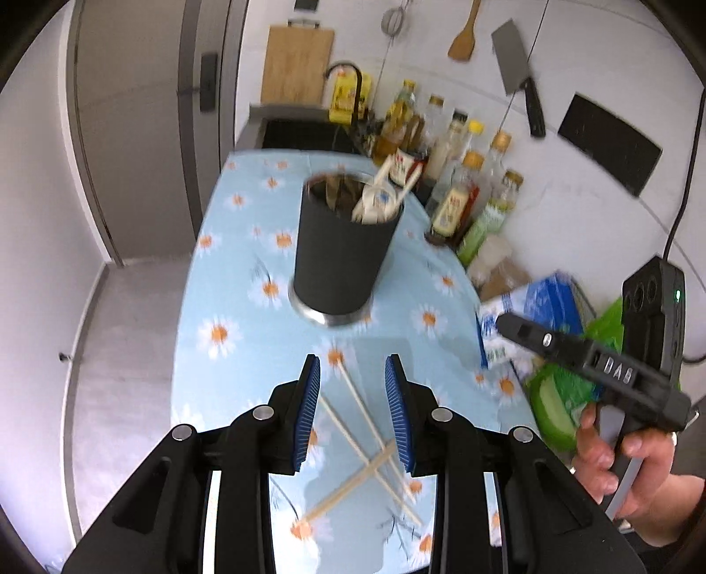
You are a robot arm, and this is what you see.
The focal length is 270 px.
What is the Euclidean distance between the surface at <361, 121> and the surface at <316, 509> (centimeters)? Round it. 115
What is the Euclidean distance between the daisy tablecloth at <220, 336> and the black utensil cup at <342, 256> (centimeters)? Round it. 18
What is the Euclidean distance between the surface at <274, 104> and the sink at <300, 133> (centimeters)? Round it. 18
What is the Euclidean distance between the surface at <270, 125> and the surface at <292, 264> (centimeters)? Round it. 82
